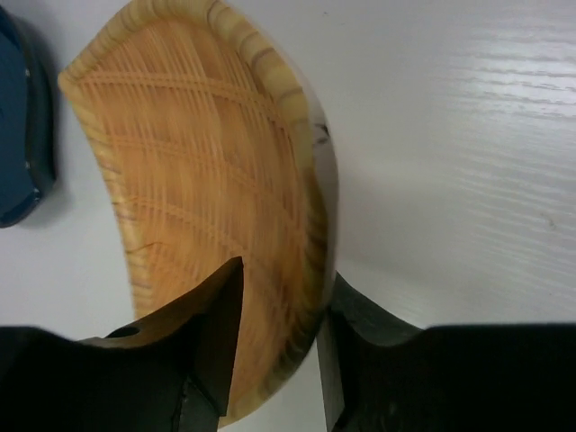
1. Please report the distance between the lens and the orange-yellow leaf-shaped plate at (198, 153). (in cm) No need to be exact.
18 cm
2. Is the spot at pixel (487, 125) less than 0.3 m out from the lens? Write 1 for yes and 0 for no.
1
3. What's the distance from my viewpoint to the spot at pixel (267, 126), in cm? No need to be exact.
14 cm
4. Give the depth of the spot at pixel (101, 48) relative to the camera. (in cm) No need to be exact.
18 cm
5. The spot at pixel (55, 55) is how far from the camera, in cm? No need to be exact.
25 cm
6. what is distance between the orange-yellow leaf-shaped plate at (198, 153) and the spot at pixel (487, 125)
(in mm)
134 mm
